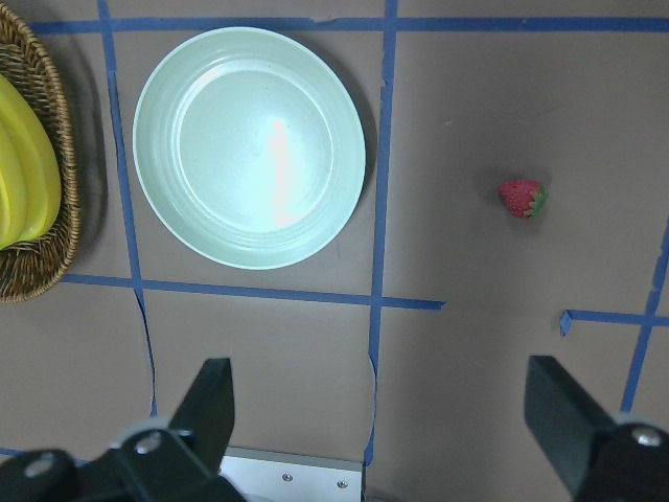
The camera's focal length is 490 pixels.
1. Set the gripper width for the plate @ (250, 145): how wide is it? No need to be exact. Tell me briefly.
Roughly 20 cm.
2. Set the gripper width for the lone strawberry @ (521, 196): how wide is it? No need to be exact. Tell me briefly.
Roughly 3 cm.
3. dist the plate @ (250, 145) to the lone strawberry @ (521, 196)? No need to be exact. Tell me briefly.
22 cm or so.
